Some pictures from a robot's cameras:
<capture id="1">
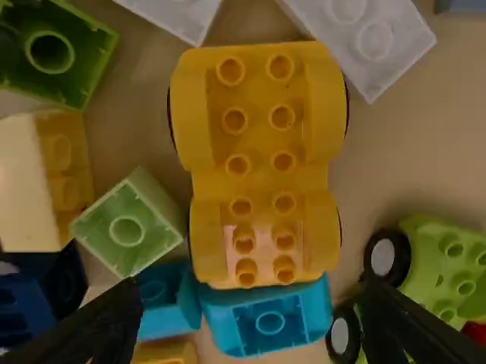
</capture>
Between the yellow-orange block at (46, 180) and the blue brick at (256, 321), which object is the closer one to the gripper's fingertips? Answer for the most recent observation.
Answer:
blue brick
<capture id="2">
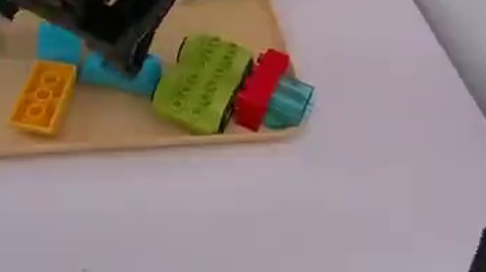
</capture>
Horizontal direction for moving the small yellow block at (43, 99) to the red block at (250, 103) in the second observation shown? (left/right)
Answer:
right
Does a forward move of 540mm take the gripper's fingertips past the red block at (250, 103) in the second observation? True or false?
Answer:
True.
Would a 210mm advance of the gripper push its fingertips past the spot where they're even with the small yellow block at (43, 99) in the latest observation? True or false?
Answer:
False.
